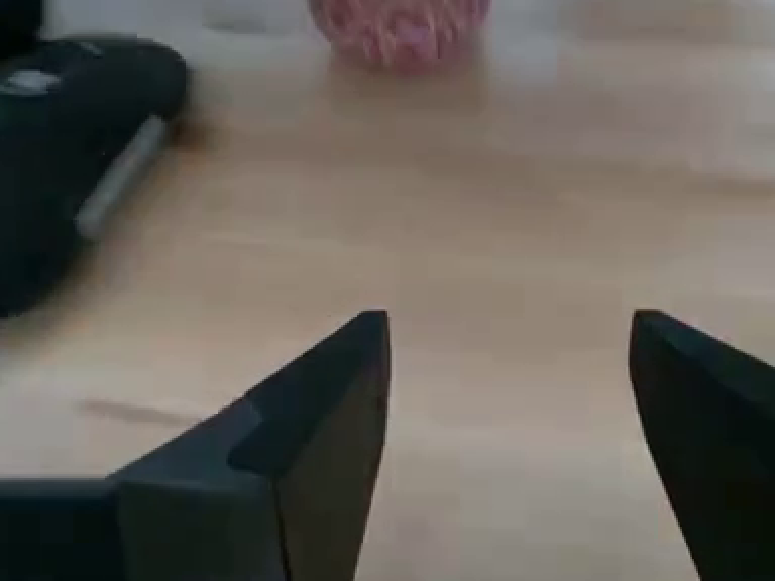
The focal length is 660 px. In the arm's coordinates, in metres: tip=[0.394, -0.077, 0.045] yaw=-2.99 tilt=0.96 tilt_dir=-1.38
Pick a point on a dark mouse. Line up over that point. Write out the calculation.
Dark mouse: at (3, 174)
Spot straight below the gripper: (514, 436)
Error right in the image ~ -0.131 m
Error up in the image ~ 0.063 m
Image right, in the arm's axes = (cos(yaw), sin(yaw)) = (cos(-2.99), sin(-2.99)) = (-0.989, -0.151)
Image up, in the arm's axes = (-sin(yaw), cos(yaw)) = (0.151, -0.989)
Move = error right * image right + error up * image up = -0.131 * (-0.989, -0.151) + 0.063 * (0.151, -0.989) = (0.139, -0.043) m
Target = tip + move = (0.394, -0.077) + (0.139, -0.043) = (0.533, -0.120) m
Distance to move = sqrt(0.139**2 + (-0.043)**2) = 0.145 m
Lined up already (within 0.02 m)? 0.145 >= 0.02, so no
